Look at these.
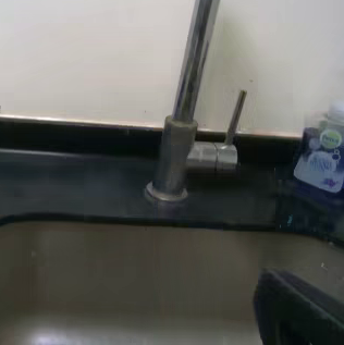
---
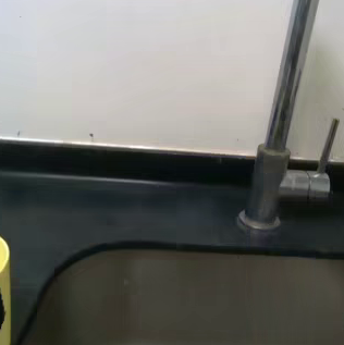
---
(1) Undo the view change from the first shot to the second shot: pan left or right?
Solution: right
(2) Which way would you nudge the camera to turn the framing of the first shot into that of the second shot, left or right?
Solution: left
